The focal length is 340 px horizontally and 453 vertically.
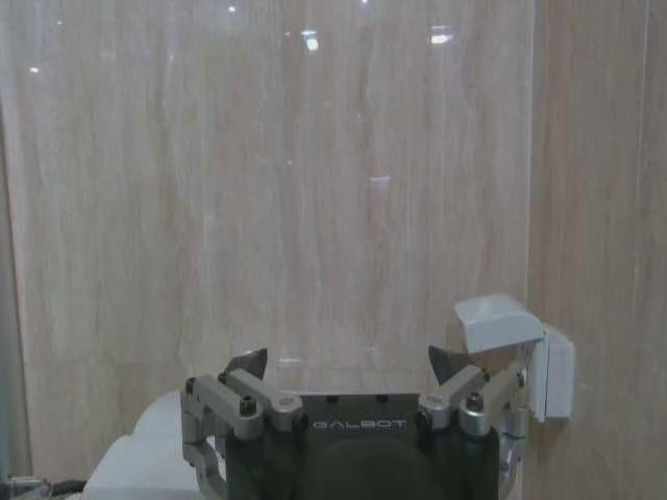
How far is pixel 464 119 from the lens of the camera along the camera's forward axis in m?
0.63

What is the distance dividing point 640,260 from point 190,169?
2.338 ft

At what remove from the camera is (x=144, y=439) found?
1.569 feet

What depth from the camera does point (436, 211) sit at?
638mm

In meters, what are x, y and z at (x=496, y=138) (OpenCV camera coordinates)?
(0.300, -0.161, 0.624)

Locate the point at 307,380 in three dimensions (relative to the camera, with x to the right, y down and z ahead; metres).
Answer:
(-0.055, 0.191, 0.678)

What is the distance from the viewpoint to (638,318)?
0.38 metres

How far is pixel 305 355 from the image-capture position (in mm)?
676

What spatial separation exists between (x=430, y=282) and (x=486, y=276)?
10.4 cm

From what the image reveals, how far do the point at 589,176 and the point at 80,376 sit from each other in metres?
0.98

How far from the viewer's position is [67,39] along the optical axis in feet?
2.28

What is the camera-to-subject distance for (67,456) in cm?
73.1

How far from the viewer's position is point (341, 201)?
25.63 inches

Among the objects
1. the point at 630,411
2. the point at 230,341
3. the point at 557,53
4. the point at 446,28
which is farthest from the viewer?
the point at 230,341

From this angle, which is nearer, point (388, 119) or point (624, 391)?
point (624, 391)

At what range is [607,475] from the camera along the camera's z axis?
17.02 inches

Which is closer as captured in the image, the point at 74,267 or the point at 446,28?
the point at 446,28

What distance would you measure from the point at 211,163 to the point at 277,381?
35.4cm

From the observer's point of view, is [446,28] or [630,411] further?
[446,28]

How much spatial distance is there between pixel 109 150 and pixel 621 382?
900mm

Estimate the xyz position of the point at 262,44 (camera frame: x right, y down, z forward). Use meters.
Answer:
(-0.141, -0.303, 0.650)

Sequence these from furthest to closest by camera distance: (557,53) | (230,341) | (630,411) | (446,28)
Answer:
(230,341) → (446,28) → (557,53) → (630,411)

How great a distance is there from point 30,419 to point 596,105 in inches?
44.97
